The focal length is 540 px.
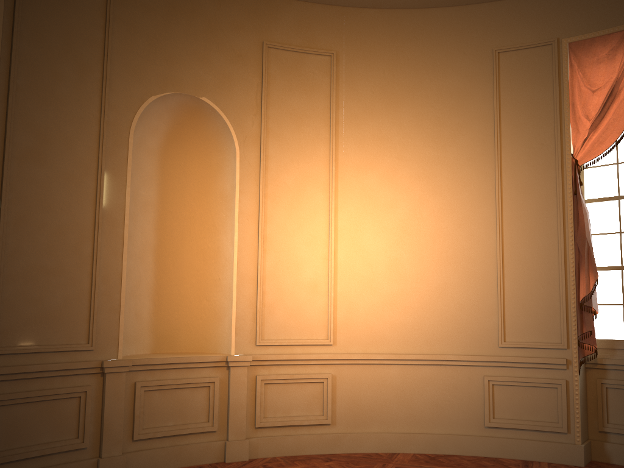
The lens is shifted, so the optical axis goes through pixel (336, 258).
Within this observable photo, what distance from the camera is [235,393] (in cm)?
464

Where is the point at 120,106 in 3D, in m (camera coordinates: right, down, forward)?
(-1.73, -1.22, 4.34)

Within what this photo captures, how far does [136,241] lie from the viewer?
4694mm

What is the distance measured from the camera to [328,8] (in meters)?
5.29

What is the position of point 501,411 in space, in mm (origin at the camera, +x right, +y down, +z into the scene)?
(1474, 1359, 4830)

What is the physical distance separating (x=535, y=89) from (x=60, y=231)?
4.23m

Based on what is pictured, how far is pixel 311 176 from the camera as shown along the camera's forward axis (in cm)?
509

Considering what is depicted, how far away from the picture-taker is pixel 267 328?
4.84 m

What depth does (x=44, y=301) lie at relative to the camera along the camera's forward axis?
12.6 feet

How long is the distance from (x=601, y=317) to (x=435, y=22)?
320 centimetres

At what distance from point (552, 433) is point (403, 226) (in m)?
2.24

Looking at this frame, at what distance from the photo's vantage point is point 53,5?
157 inches

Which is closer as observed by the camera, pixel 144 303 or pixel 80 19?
pixel 80 19

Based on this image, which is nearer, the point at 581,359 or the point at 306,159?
the point at 581,359

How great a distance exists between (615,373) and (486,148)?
7.56 feet

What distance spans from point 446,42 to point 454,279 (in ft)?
7.60

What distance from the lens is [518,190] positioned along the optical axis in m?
4.97

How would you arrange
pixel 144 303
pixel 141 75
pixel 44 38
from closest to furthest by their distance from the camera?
pixel 44 38, pixel 141 75, pixel 144 303

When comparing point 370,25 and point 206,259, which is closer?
point 206,259

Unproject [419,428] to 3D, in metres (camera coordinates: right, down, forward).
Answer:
(0.76, 1.55, 4.95)

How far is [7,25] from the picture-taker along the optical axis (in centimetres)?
372

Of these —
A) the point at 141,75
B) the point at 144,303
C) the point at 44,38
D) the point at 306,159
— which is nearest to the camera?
the point at 44,38

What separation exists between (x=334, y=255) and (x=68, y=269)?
223 centimetres
